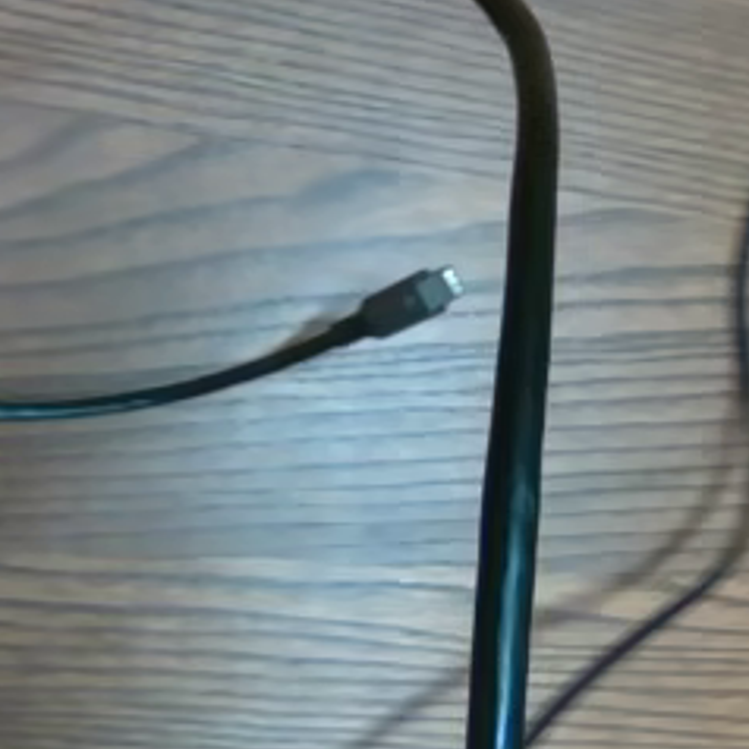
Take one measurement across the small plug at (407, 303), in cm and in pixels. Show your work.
Real span ~ 3.3 cm
Edge pixels: (362, 326), (457, 278)
Apparent span = sqrt((457 - 362)**2 + (326 - 278)**2) = 106 px
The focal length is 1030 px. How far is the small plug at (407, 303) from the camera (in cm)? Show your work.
Distance = focal length * real span / apparent span = 1030 * 3.3 / 106 = 32.1 cm
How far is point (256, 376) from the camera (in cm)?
29.5
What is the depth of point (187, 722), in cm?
29.4
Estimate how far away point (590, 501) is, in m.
0.331
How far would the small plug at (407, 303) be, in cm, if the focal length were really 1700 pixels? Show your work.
Distance = focal length * real span / apparent span = 1700 * 3.3 / 106 = 52.9 cm
